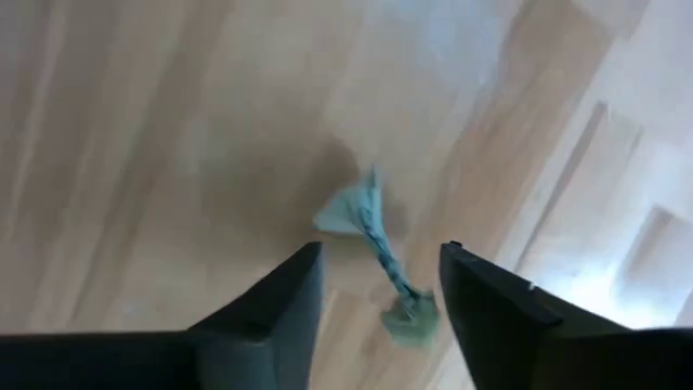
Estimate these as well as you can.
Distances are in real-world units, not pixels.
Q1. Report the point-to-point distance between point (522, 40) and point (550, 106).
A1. 25 millimetres

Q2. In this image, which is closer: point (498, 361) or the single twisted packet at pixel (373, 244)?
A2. Point (498, 361)

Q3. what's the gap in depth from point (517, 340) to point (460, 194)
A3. 55 millimetres

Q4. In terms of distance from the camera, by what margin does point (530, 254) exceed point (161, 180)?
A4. 34 millimetres

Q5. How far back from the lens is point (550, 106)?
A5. 122 millimetres

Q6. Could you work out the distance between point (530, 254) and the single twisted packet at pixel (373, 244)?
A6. 62 millimetres

